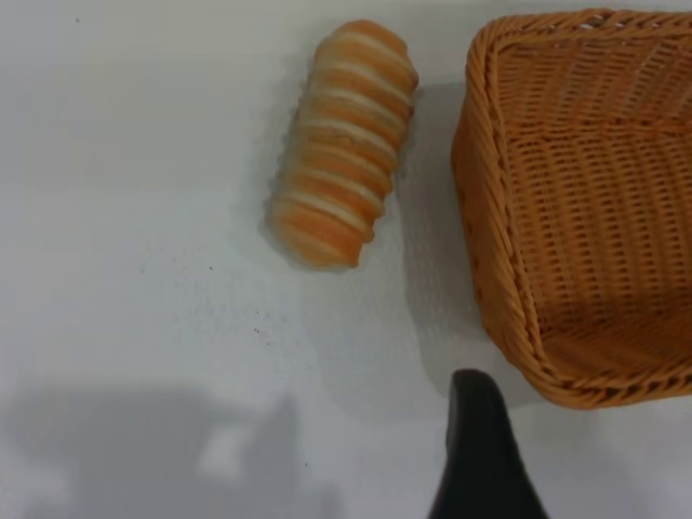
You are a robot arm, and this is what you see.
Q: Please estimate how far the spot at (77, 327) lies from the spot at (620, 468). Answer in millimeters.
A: 275 mm
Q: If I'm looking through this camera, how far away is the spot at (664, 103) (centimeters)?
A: 37 cm
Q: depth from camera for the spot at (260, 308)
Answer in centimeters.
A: 33 cm
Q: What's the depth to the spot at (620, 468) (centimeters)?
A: 34 cm
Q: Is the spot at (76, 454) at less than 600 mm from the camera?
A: yes
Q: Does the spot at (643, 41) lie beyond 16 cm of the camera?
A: yes
